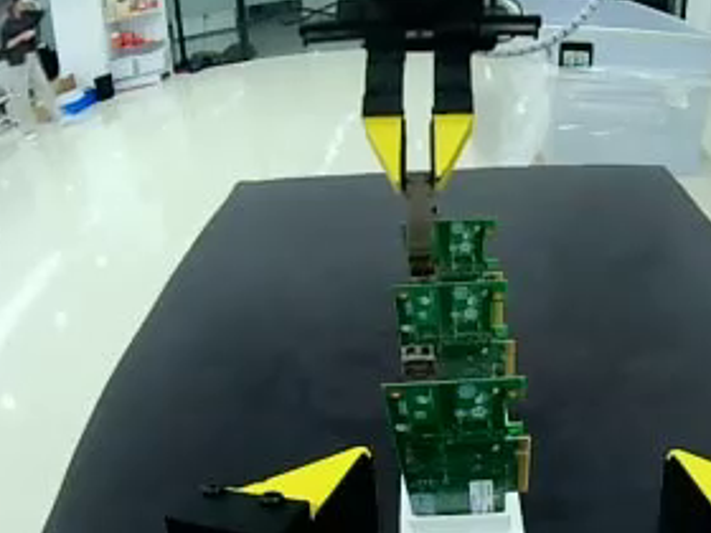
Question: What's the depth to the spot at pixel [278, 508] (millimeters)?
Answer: Around 89mm

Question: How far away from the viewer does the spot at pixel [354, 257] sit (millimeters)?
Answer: Around 628mm

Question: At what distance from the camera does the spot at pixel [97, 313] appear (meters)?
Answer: Around 2.093m

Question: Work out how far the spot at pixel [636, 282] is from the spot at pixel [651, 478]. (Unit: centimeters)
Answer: Around 25.3cm

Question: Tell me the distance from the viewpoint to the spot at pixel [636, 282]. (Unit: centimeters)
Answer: Around 50.5cm

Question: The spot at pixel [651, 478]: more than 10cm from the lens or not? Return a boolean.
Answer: True

